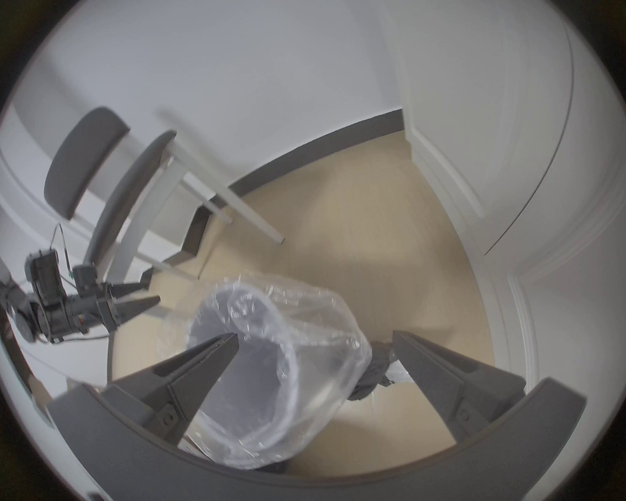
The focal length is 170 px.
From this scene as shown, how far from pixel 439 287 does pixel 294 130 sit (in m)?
0.70

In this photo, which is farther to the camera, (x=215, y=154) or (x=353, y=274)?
(x=215, y=154)

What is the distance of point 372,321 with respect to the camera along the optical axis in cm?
34.6

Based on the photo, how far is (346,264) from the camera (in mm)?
432

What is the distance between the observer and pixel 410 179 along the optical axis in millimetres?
451

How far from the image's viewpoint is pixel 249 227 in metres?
0.68

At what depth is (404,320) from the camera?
31.7 cm

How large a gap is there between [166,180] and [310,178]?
0.51 metres

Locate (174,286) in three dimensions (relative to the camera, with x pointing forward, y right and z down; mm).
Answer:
(796, -803, 204)

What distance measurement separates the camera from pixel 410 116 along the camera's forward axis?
31.8 cm

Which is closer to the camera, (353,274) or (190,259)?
(353,274)

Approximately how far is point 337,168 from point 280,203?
10.40 inches

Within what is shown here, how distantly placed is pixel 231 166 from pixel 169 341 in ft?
3.02

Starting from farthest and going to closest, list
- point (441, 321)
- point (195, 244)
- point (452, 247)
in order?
1. point (195, 244)
2. point (452, 247)
3. point (441, 321)

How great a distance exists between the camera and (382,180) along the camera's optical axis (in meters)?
0.49

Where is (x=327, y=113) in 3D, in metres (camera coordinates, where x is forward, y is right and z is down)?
(0.518, 0.052, -0.504)

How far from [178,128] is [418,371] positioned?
90.4 cm

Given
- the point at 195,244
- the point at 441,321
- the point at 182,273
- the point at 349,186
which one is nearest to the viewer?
the point at 441,321

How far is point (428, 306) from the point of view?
30.5 centimetres

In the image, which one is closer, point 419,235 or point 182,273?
point 419,235

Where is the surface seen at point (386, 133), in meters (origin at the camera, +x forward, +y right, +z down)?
(0.579, 0.297, -0.480)

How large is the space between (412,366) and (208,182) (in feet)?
1.45

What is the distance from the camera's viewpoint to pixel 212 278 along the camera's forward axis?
0.66 m
